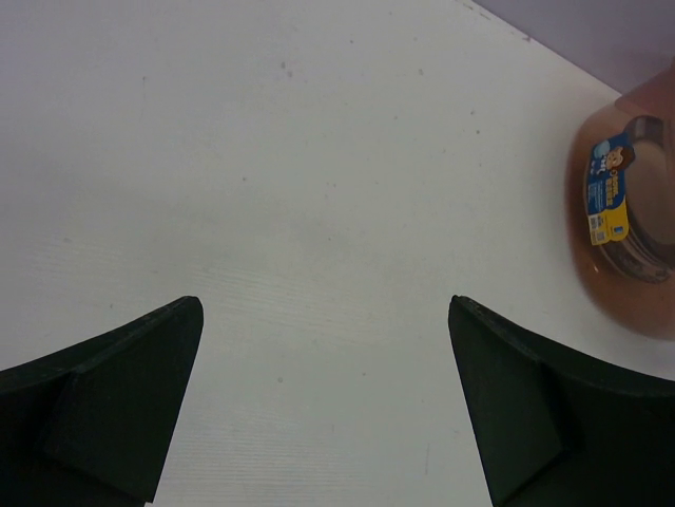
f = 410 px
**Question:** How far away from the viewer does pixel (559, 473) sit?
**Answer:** ~8 centimetres

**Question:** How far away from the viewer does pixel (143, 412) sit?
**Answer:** ~11 centimetres

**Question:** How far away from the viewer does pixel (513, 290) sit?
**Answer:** ~51 centimetres

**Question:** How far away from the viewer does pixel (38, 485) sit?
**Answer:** ~7 centimetres

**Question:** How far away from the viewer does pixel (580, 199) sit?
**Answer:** ~61 centimetres

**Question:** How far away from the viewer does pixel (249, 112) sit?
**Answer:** ~40 centimetres

